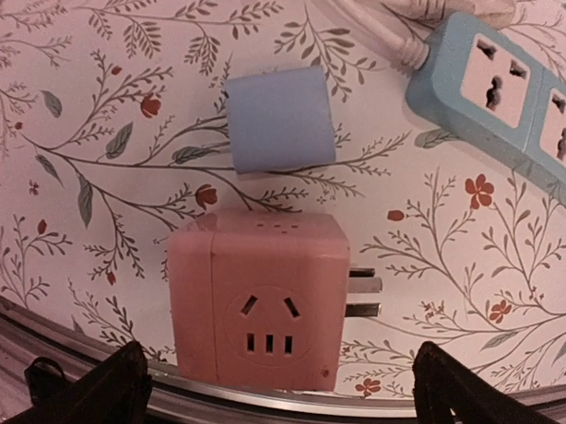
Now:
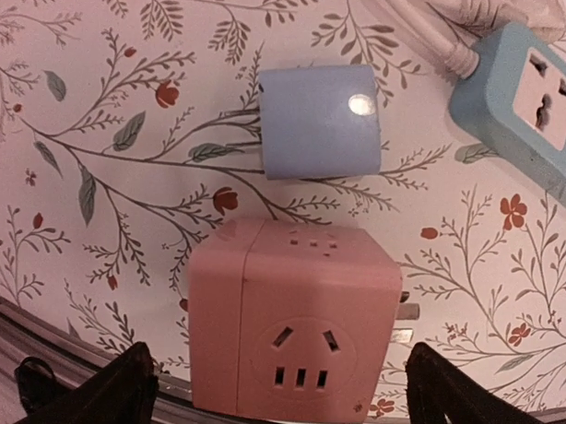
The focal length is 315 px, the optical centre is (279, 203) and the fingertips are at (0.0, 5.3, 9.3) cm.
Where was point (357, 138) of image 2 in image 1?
[312, 131]
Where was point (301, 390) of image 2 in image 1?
[271, 355]
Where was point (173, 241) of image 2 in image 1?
[163, 236]
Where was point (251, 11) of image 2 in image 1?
[220, 26]
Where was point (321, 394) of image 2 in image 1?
[289, 360]
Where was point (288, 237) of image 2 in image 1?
[256, 221]
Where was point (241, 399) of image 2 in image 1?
[219, 366]
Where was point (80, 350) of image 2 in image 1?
[87, 348]
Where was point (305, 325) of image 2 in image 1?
[267, 293]
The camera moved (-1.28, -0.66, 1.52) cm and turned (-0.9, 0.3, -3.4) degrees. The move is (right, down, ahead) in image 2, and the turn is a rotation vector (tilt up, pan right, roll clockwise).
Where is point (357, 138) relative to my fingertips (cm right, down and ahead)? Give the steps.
Same point in image 1: (312, 131)
Lens distortion: small
Corrected for the turn = (312, 131) rotated by (0.9, -0.3, 3.4) degrees = (315, 128)
Parallax in x = 315 - 357 = -42 px
Pixels from centre = 315 - 279 = 36 px
Depth = (focal length * move right - pixels from centre * move ahead) / parallax = (315 * (-1.28) - 36 * 1.52) / (-42) = (-403.2 - 54.72) / (-42) = -457.92 / (-42) = 10.9 cm
Right of the camera = (x - centre x) * depth / focal length = (357 - 279) * 10.9 / 315 = 2.7 cm
Down from the camera = (y - centre y) * depth / focal length = (138 - 203) * 10.9 / 315 = -2.2 cm
From the fingertips = (right, down, depth) - fingertips = (2.7, -2.2, 10.9) - (0.0, 5.3, 9.3) = (2.7, -7.5, 1.6) cm
Between the fingers? no
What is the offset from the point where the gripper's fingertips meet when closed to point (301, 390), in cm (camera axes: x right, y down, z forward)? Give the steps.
Same point in image 1: (271, 355)
Lens distortion: too large to triangulate
Estimated depth ≈ 8.3 cm
Right of the camera ≈ 0.7 cm
Down from the camera ≈ 5.6 cm
From the fingertips = (right, down, depth) - fingertips = (0.7, 5.6, 8.3) - (0.0, 5.3, 9.3) = (0.7, 0.3, -1.0) cm
Between the fingers? yes
